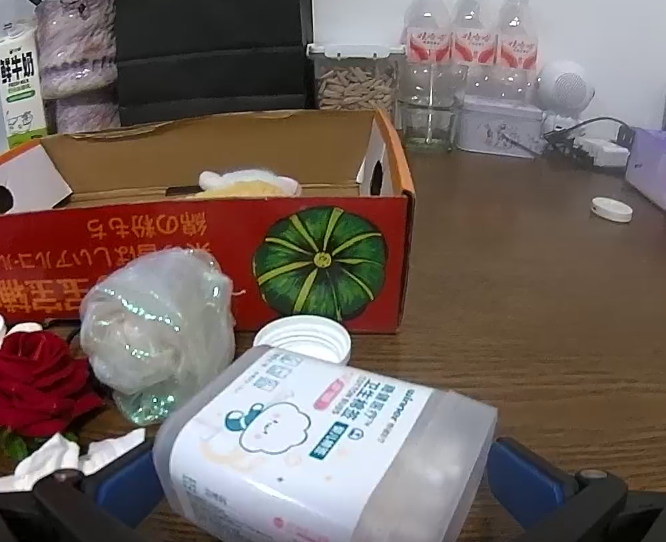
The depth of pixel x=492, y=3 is 60.9 cm.
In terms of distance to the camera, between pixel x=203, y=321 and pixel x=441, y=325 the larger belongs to pixel x=441, y=325.
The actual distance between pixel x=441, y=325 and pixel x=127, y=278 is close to 15.5 cm.
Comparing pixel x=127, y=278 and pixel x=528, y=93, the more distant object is pixel x=528, y=93.
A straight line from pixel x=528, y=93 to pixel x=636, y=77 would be 21.3 cm long.
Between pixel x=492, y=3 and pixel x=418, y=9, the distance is 11.2 cm.
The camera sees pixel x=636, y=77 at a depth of 63.3 cm.
